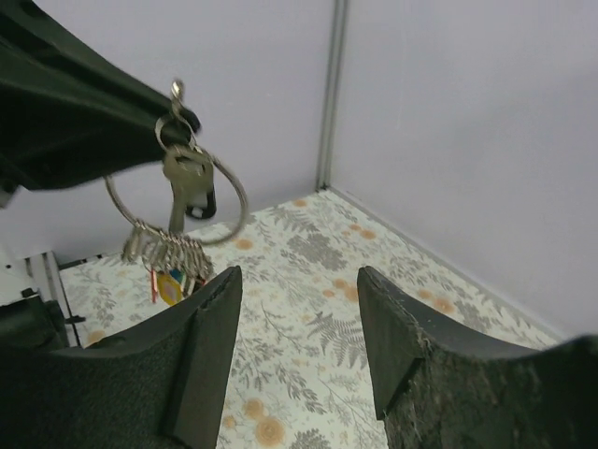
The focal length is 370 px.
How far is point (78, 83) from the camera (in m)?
0.15
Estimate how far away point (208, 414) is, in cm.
9.7
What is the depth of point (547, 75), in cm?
58.5
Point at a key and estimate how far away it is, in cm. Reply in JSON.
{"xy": [188, 168], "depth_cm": 17.4}
